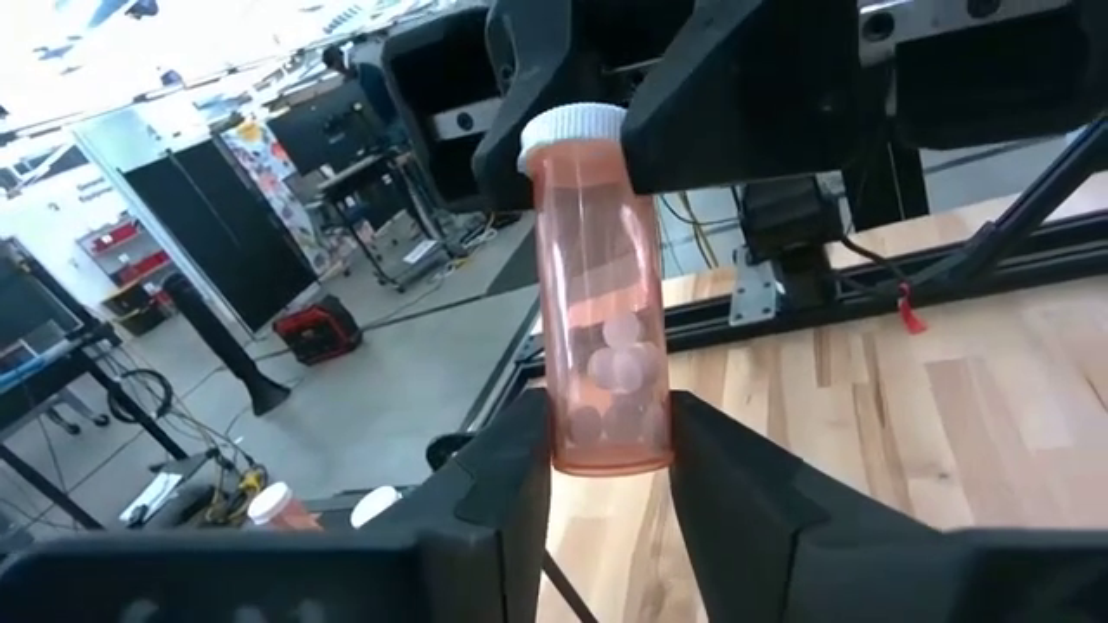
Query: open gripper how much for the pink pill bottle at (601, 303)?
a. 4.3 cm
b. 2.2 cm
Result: b.
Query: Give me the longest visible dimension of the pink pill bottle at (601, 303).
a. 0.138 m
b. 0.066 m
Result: b.
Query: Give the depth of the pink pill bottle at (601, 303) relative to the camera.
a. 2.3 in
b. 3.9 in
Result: b.
